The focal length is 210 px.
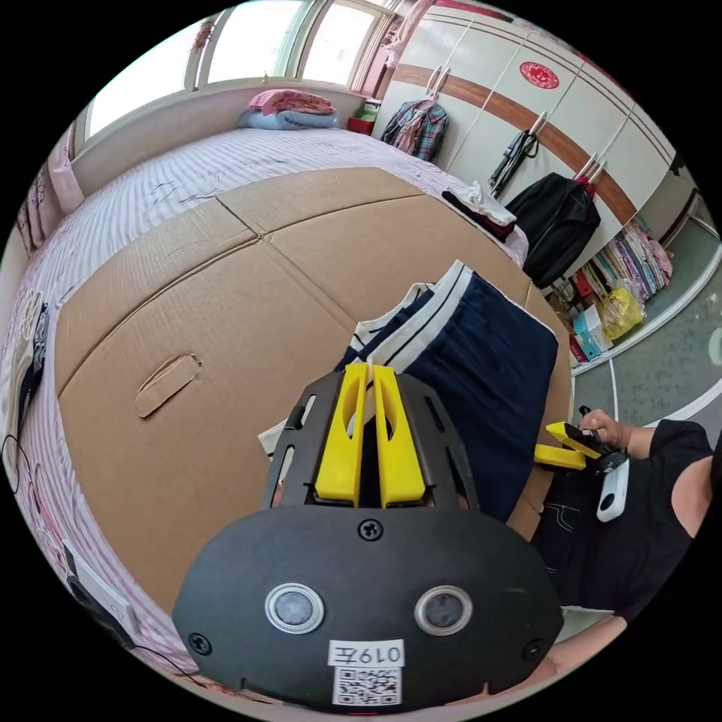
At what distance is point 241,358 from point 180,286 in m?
0.204

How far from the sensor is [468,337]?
0.352 m

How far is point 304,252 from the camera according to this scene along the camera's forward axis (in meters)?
0.369

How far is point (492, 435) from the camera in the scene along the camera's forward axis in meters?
0.288

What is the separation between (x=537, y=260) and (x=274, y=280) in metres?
2.146

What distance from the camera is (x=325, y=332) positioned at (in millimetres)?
310

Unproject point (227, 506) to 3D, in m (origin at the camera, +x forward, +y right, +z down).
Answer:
(0.184, -0.160, 0.166)

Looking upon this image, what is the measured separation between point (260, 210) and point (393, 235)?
0.338 m

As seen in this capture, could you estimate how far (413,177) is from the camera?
0.822 meters

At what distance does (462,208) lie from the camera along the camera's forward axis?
2.419 ft

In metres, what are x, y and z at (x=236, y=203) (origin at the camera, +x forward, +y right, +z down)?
(0.390, -0.329, -0.419)

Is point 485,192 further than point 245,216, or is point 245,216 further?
point 485,192

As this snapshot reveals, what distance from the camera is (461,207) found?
2.419 feet

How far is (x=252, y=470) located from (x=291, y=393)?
108 mm

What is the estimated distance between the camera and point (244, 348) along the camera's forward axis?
26.7cm

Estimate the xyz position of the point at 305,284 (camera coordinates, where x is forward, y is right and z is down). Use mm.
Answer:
(337, -99, -137)

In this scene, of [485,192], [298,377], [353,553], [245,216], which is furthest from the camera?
[485,192]

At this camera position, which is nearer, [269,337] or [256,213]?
[269,337]

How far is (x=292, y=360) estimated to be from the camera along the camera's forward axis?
28.0 cm

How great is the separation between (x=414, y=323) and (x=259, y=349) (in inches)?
9.28

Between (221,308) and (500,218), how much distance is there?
111.3 centimetres

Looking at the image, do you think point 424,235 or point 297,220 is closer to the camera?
point 297,220

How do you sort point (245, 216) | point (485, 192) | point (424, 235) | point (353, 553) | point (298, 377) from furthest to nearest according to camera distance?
point (485, 192) → point (424, 235) → point (245, 216) → point (298, 377) → point (353, 553)
